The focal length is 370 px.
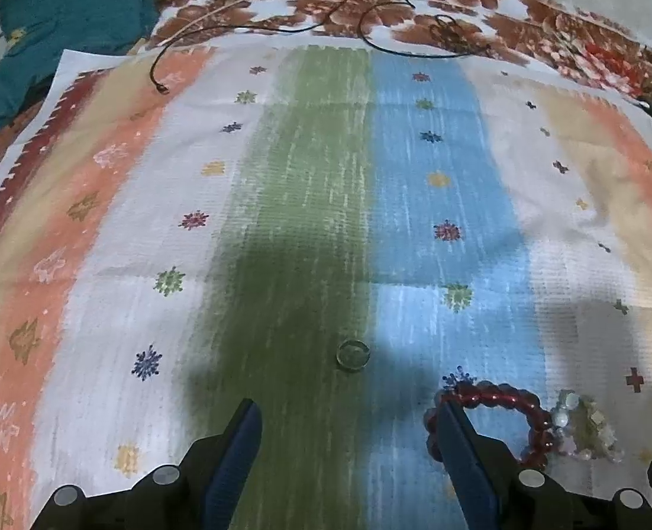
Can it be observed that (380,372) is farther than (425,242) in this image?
No

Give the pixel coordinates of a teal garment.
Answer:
(70, 26)

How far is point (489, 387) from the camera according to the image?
0.624ft

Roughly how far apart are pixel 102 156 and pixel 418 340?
0.364 metres

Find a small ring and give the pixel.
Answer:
(351, 356)

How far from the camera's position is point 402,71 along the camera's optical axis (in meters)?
0.405

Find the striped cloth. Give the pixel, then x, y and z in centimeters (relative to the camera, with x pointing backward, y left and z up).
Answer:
(319, 174), at (-29.3, 0.6, 7.4)

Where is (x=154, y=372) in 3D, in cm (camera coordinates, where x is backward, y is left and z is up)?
(-19.6, 10.5, -6.1)

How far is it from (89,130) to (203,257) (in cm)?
30.2

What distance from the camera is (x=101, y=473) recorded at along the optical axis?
15.8 cm

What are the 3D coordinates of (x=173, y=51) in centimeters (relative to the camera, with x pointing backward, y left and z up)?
(-47.3, 24.4, 34.9)

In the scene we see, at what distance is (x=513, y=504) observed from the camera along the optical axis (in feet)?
0.201

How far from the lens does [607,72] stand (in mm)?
483

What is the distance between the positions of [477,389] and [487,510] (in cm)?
13.7

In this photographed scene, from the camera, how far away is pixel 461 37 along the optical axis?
1.637ft

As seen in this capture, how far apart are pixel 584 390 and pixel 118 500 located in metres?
0.251

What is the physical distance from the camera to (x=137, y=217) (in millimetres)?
272

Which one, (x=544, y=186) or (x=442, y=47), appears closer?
(x=544, y=186)

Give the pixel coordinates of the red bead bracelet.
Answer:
(494, 399)

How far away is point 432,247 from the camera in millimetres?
249

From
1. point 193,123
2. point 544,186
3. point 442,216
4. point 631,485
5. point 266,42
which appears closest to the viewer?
point 631,485
